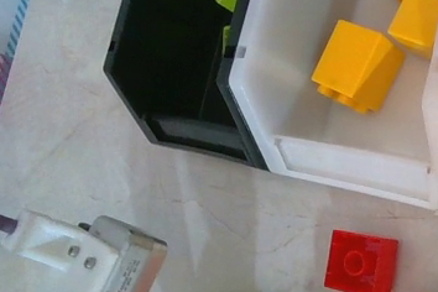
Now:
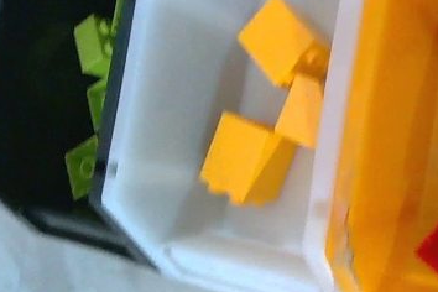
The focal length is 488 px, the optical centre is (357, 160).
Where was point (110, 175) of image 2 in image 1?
[239, 57]
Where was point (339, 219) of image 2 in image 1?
out of view
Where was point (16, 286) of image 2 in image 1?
[125, 202]
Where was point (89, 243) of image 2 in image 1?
[201, 147]
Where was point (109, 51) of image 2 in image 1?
out of view
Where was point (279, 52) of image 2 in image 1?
out of view
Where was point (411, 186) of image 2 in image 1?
out of view
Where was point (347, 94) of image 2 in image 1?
out of view
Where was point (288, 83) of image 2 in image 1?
out of view
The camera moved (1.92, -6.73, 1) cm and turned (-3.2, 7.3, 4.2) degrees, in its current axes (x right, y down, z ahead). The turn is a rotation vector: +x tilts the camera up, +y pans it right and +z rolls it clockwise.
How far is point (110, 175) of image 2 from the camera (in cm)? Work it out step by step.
Match in image 1: (239, 57)
Lens distortion: small
Corrected for the turn = (239, 57) rotated by (3.2, -7.3, -4.2) degrees = (160, 35)
Parallax in y = 35 - 175 = -140 px
Pixels from centre = 35 - 160 = -125 px
Depth = (focal length * move down - pixels from centre * move ahead) / parallax = (488 * (-6.73) - (-125) * 1) / (-140) = (-3284.24 - (-125)) / (-140) = -3159.24 / (-140) = 22.6 cm
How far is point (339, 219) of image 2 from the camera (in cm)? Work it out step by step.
Match in image 1: out of view, so can't triangulate
Depth ≈ 17.4 cm
